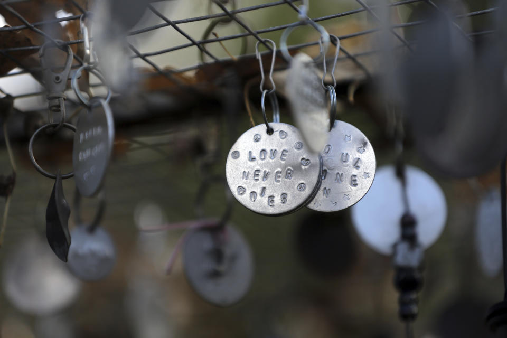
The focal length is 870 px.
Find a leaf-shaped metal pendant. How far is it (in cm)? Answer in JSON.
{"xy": [57, 221], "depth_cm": 28.5}
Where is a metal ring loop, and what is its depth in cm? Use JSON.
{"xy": [31, 150], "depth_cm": 29.7}
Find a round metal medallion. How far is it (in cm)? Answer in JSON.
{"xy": [92, 148], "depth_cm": 27.2}
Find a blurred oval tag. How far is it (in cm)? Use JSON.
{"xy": [308, 101], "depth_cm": 26.6}
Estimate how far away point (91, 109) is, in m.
0.279
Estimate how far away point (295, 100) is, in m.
0.258
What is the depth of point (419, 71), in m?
0.237
